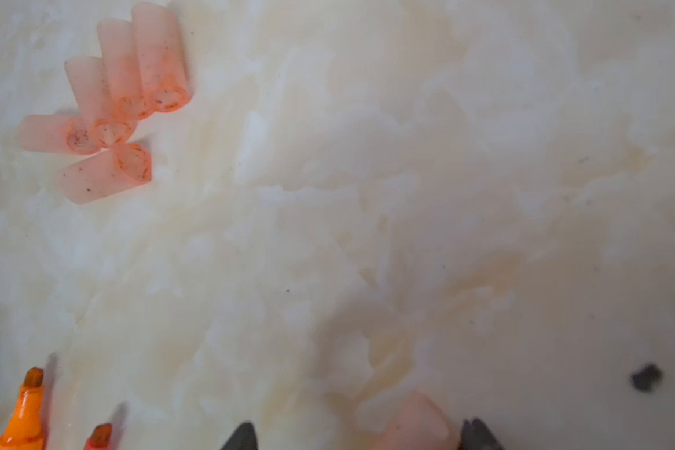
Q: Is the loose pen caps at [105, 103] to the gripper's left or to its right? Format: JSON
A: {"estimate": "left"}
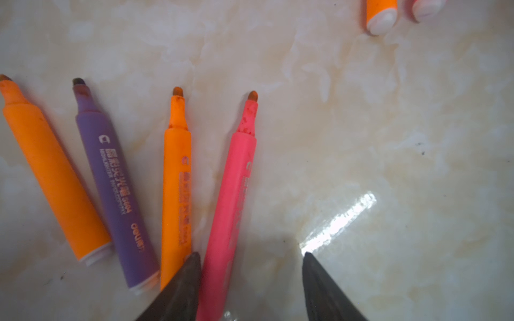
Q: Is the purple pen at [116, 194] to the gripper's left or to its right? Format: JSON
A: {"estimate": "left"}
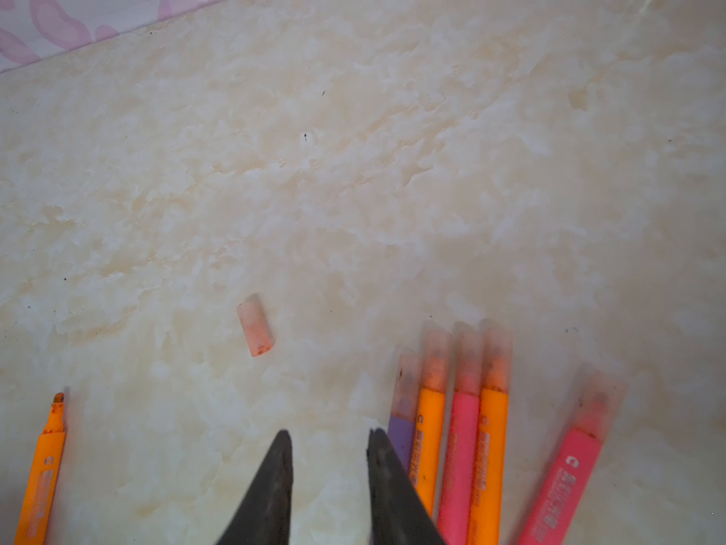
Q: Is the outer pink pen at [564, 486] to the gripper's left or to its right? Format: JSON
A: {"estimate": "right"}
